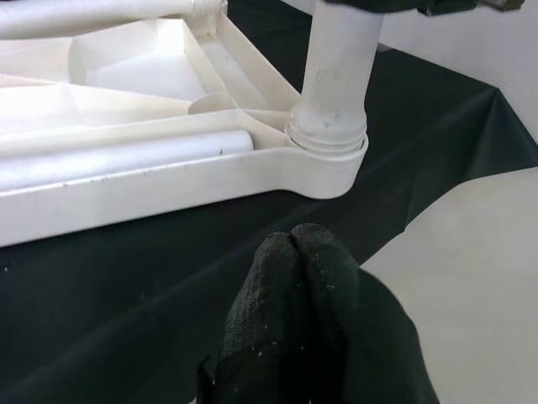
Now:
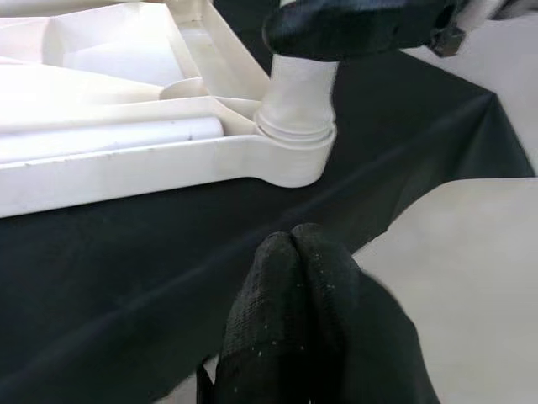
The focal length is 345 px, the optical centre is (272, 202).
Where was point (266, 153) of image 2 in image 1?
[299, 165]
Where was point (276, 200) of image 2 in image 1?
[309, 212]
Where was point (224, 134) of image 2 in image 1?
[254, 147]
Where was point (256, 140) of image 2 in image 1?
[289, 153]
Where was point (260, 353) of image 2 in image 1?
on the gripper
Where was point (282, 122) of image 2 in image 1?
[316, 133]
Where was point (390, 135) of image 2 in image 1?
[411, 139]
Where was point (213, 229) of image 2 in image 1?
[250, 244]
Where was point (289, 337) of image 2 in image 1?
on the gripper
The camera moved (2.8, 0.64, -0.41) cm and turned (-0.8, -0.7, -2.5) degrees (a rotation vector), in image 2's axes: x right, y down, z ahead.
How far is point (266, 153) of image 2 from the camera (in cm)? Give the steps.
Match in image 1: (299, 165)
Lens distortion: small
Corrected for the turn = (299, 165) rotated by (0.8, 0.7, 2.5) degrees = (305, 161)
Disparity in x = 305 - 266 = 39 px
Pixels from centre = 305 - 272 = 33 px
Depth = (focal length * move right - pixels from centre * move ahead) / disparity = (345 * 2.8 - 33 * (-0.41)) / 39 = (966 - (-13.53)) / 39 = 979.53 / 39 = 25.1 cm
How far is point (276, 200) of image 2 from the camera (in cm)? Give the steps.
Match in image 1: (309, 212)
Lens distortion: small
Corrected for the turn = (309, 212) rotated by (0.8, 0.7, 2.5) degrees = (313, 209)
Disparity in x = 313 - 276 = 37 px
Pixels from centre = 313 - 272 = 41 px
Depth = (focal length * move right - pixels from centre * move ahead) / disparity = (345 * 2.8 - 41 * (-0.41)) / 37 = (966 - (-16.81)) / 37 = 982.81 / 37 = 26.6 cm
